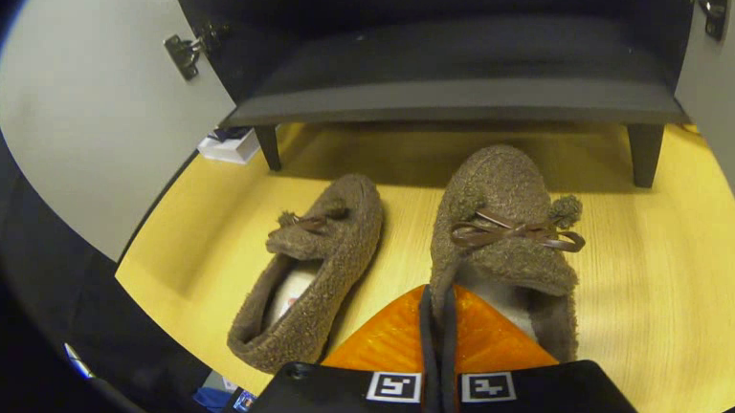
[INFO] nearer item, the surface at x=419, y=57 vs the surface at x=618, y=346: The surface at x=618, y=346.
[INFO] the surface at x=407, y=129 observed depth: 381 mm.
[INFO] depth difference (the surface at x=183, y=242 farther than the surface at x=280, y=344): 216 mm.
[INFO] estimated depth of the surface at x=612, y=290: 181 mm.
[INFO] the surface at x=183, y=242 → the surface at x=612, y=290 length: 527 mm.
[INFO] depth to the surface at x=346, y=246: 232 mm.
